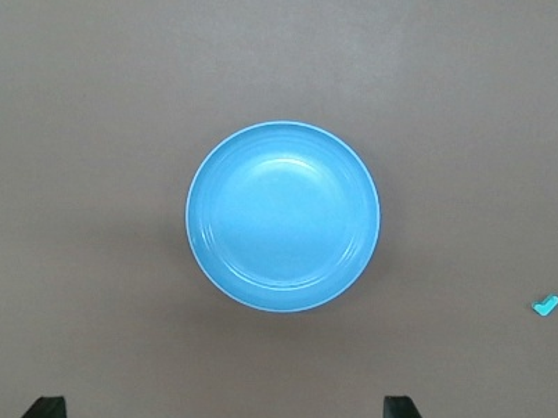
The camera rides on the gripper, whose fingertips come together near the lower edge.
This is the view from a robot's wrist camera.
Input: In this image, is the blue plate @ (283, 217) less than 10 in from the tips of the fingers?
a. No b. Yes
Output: a
